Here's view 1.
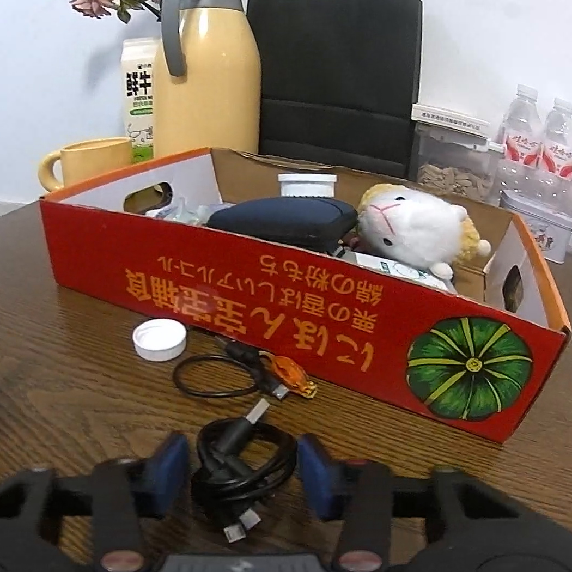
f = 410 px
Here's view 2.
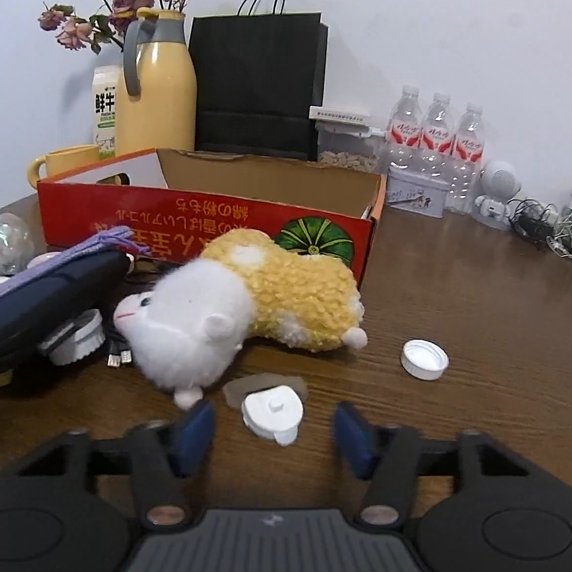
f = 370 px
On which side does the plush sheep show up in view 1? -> right
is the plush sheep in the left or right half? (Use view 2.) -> left
